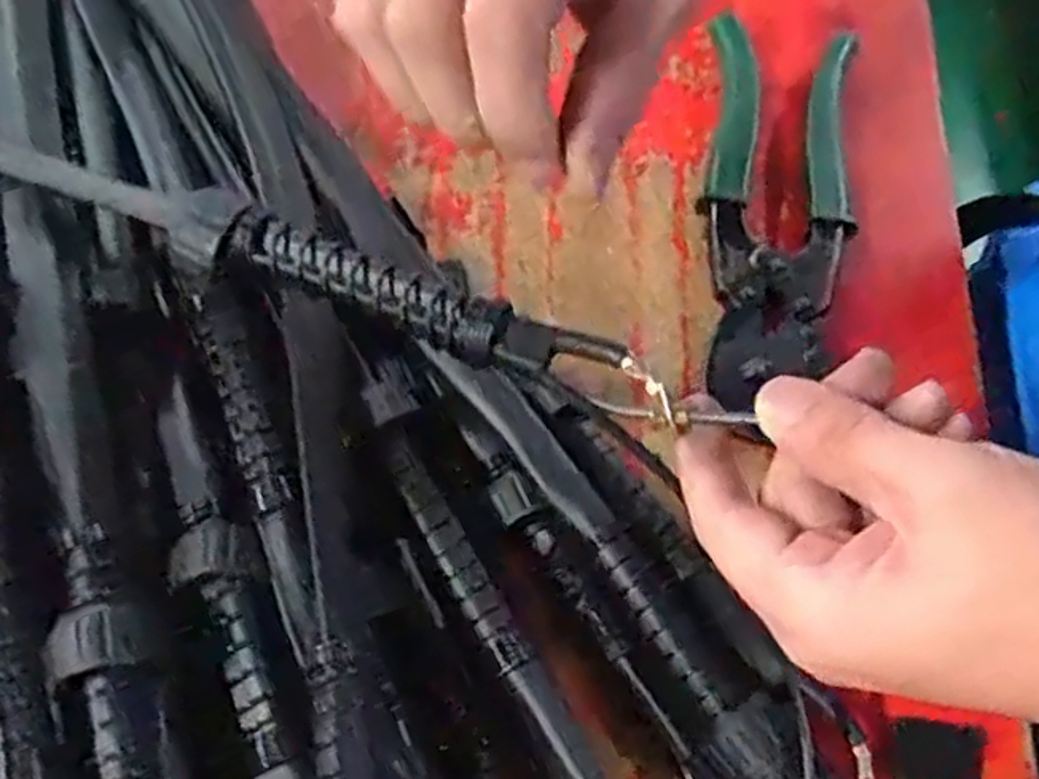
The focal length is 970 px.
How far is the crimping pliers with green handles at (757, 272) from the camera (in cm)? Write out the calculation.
Edge pixels: (735, 14), (735, 409)
True size ≈ 17.9 cm
Apparent size = 409 - 14 = 395 px
Depth = focal length · true size / apparent size = 970 · 17.9 / 395 = 44.0 cm
